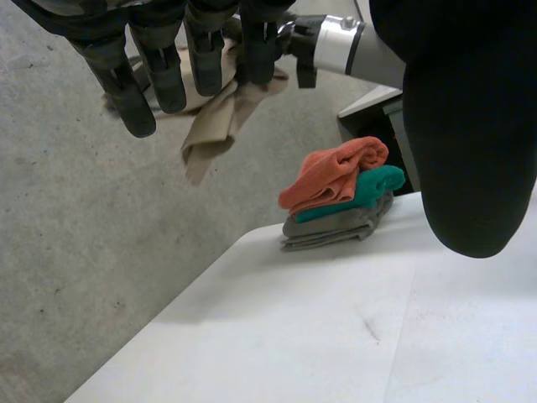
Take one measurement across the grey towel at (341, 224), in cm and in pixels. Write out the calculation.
True size ≈ 21.3 cm
Edges: (286, 239), (384, 213)
Size in pixels = √((384 - 286)² + (239 - 213)²) = 101 px
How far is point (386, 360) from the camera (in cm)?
34.7
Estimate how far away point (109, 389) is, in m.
0.529
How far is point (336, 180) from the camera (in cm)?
61.3
